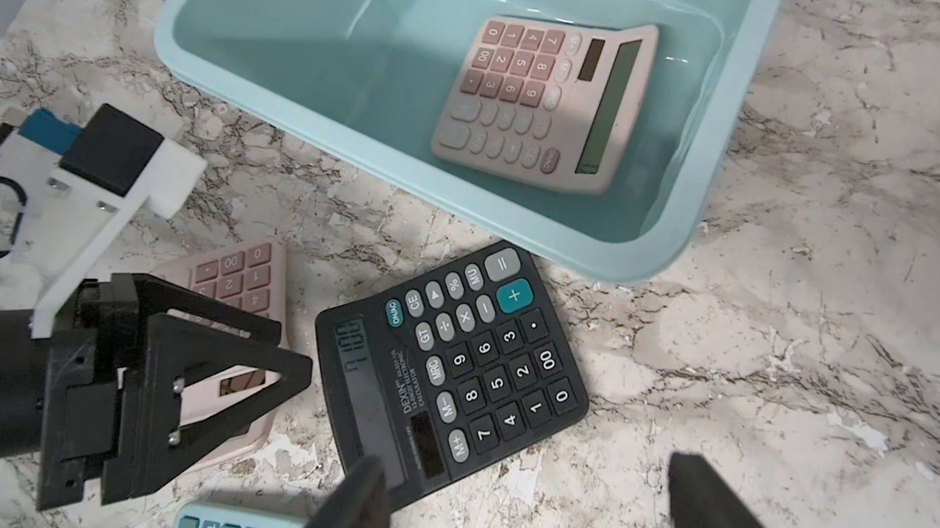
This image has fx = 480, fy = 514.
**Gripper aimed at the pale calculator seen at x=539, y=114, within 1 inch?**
Yes.

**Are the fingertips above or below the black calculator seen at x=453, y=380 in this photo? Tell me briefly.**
The fingertips appear below the black calculator seen at x=453, y=380 in the photo.

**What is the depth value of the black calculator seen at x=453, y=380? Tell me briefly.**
It's roughly 11.7 inches from the lens.

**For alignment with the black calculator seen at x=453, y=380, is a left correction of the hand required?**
Yes.

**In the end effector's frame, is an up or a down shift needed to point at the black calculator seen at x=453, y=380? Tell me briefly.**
Go down.

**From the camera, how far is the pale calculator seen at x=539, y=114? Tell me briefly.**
Close to 13.3 inches.

